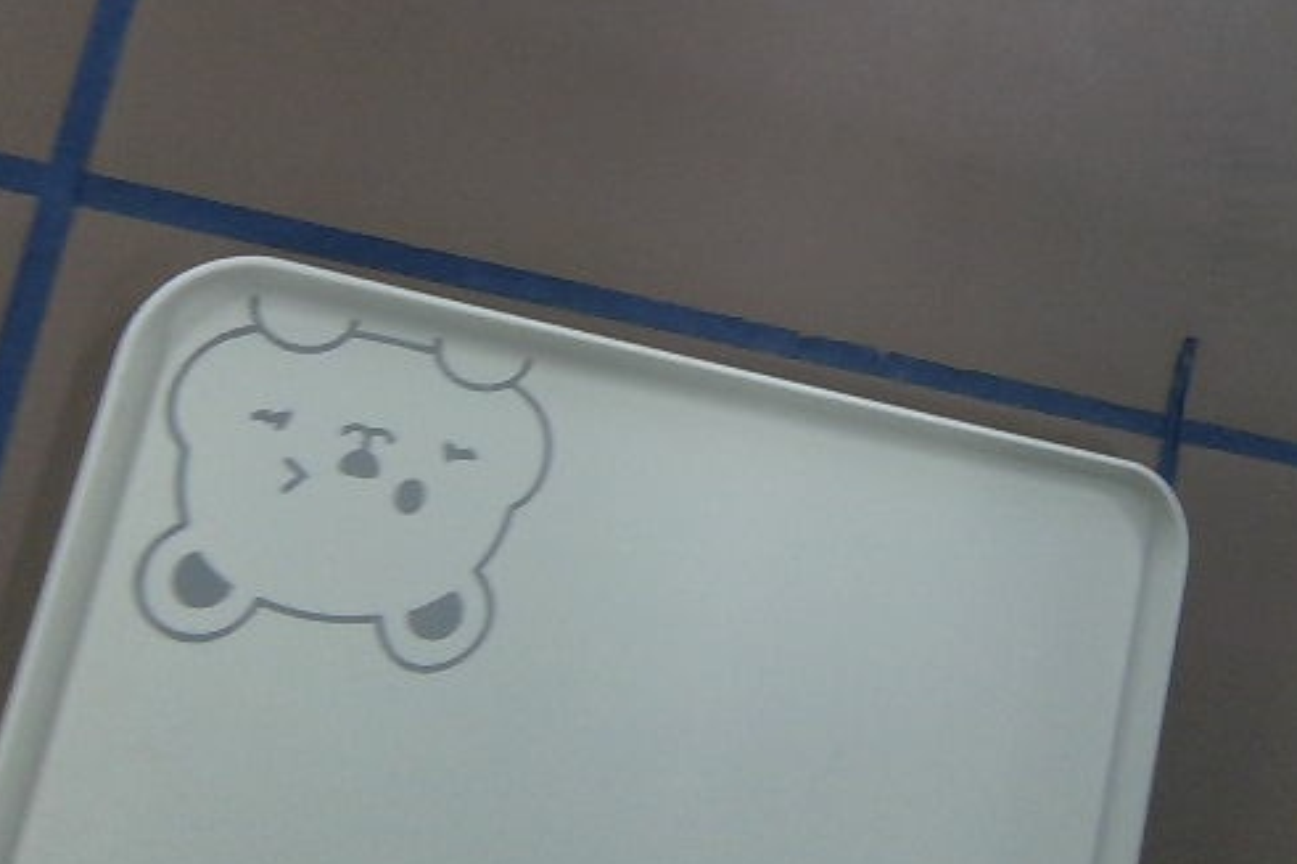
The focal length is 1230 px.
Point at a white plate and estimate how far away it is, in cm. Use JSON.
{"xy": [439, 595], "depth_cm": 37.7}
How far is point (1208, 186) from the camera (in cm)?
50.4
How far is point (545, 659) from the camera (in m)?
0.388
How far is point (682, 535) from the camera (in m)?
0.408
